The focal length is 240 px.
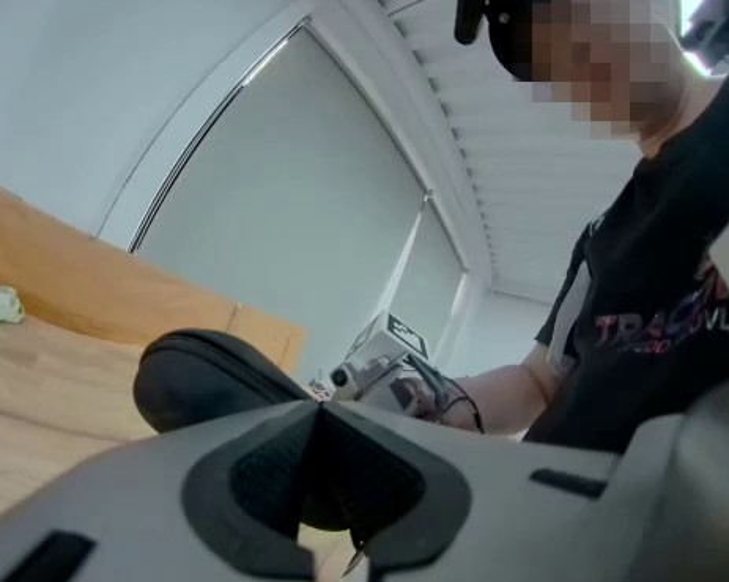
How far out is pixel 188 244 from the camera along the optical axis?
0.749m

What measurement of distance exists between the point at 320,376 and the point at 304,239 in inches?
35.57

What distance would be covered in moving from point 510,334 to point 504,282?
89.2 cm

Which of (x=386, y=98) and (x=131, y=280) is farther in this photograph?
(x=386, y=98)

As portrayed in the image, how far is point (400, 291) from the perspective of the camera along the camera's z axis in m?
2.143

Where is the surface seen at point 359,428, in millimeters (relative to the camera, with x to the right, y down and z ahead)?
(0, 53, 85)

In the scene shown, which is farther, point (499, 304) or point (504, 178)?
point (499, 304)

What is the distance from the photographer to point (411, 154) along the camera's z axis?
1.859 meters

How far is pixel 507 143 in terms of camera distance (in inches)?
68.69

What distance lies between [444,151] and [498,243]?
1696mm

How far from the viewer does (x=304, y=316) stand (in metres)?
1.313

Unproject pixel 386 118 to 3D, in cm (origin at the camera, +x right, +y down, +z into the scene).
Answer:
(21.2, -128.7, 156.1)

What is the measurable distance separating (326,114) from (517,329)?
3.735m

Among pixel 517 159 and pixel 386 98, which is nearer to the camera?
pixel 386 98

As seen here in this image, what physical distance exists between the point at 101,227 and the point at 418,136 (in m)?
2.104

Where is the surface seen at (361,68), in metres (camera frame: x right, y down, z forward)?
(0.049, -1.464, 1.220)

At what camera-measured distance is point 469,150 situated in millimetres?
1979

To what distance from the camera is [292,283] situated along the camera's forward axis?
1202 mm

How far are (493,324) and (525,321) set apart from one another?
1.629 feet

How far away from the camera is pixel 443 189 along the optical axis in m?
2.259

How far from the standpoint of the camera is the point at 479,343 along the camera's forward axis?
346.9 centimetres

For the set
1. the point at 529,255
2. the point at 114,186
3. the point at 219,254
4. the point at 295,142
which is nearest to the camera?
the point at 114,186

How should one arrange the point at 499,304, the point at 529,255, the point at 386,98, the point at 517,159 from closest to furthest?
the point at 386,98
the point at 517,159
the point at 529,255
the point at 499,304
